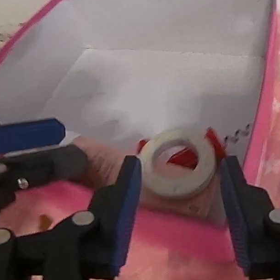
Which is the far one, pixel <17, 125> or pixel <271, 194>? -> pixel <271, 194>
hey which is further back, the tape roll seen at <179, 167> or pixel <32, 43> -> pixel <32, 43>
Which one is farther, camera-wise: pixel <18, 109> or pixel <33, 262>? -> pixel <18, 109>
